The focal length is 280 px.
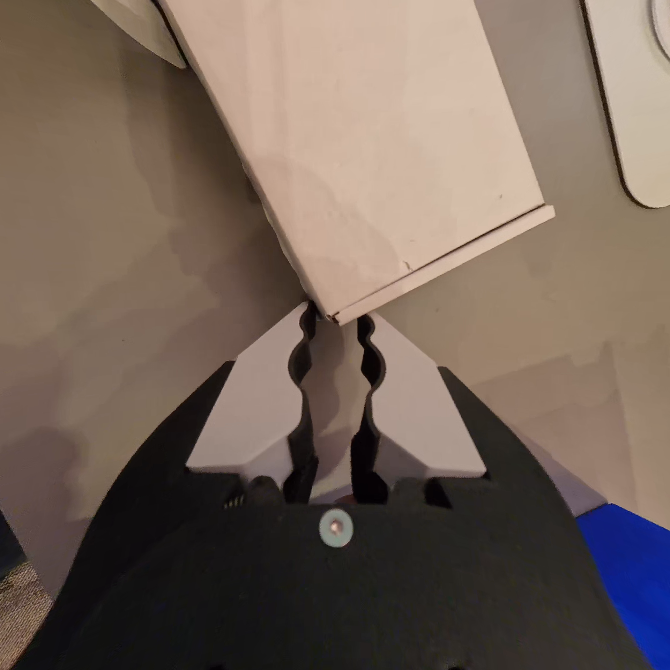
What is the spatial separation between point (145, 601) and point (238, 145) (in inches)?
5.02

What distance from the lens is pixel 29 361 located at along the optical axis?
0.141 metres

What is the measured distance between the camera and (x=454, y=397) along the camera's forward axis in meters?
0.082

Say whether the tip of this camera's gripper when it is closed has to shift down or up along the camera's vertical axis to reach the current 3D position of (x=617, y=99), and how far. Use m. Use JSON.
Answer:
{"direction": "up", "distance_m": 0.139}

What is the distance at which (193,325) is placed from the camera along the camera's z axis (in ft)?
0.504

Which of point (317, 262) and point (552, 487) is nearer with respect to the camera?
point (552, 487)

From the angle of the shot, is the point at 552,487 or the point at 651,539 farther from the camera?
the point at 651,539

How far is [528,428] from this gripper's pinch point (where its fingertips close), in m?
0.162

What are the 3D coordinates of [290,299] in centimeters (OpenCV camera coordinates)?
(-2.6, -2.1, 16.2)

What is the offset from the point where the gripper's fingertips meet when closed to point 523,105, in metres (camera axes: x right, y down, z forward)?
(0.118, -0.129, 0.024)

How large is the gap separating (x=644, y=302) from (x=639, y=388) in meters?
0.064

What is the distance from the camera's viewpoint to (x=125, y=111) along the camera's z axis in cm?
14.0

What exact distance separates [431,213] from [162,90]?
0.149m

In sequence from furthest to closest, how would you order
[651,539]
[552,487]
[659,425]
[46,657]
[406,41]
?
[659,425] > [651,539] > [406,41] > [552,487] > [46,657]

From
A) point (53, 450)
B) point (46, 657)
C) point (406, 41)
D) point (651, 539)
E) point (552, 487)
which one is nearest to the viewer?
point (46, 657)

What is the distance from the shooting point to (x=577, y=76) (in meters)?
0.181

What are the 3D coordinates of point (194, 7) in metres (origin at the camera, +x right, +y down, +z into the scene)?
(-0.048, -0.112, 0.096)

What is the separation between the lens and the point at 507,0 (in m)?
0.169

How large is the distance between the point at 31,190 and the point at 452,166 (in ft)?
0.638

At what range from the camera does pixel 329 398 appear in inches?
6.70

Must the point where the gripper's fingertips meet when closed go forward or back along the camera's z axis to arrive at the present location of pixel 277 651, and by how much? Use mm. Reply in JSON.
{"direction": "back", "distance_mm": 115}

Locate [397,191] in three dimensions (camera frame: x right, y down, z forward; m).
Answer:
(0.025, -0.056, 0.111)

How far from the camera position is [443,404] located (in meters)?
0.079

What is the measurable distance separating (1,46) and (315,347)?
0.664 feet

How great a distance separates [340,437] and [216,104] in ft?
0.557

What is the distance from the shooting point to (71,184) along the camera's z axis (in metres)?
0.138

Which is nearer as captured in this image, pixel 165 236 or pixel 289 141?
pixel 289 141
